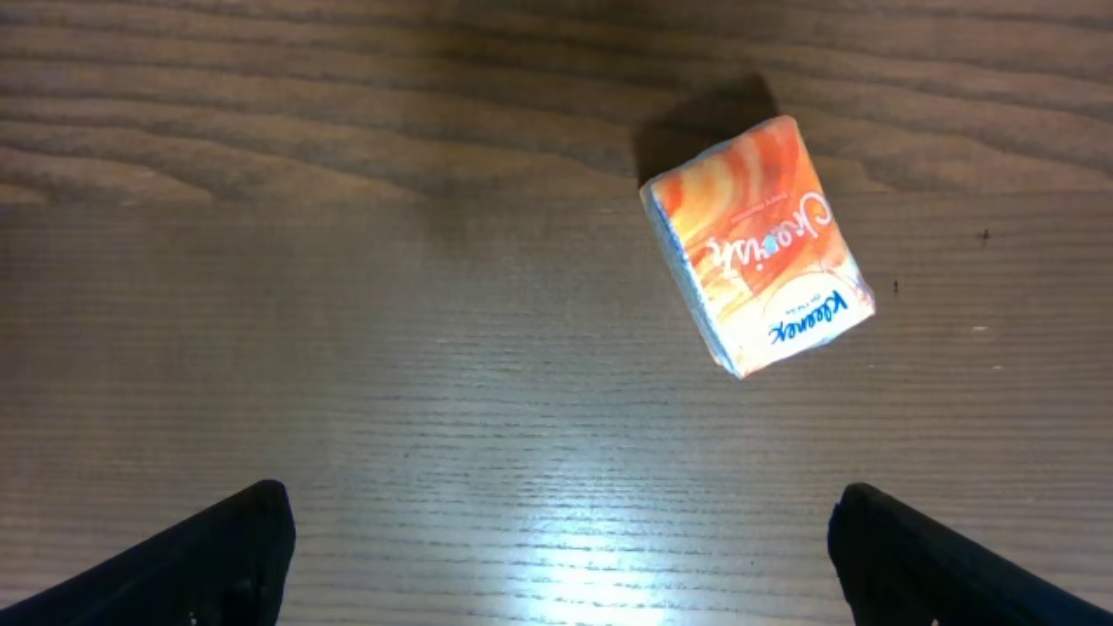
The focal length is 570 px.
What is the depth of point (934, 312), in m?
0.216
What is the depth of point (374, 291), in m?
0.210
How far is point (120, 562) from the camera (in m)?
0.065
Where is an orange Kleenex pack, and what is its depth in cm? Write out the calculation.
Pixel: (778, 294)
Edges: (712, 148), (802, 349)
Apparent span = √((802 - 712)² + (349 - 148)²) = 220 px
Physical span ≈ 7.2 cm
Distance = focal length · physical span / apparent span = 570 · 7.2 / 220 = 18.7 cm
